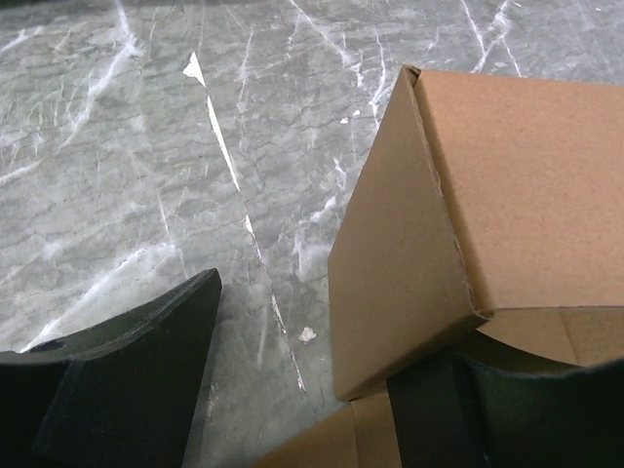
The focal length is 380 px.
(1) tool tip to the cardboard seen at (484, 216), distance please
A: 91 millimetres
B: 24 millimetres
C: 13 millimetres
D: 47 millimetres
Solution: A: 91 millimetres
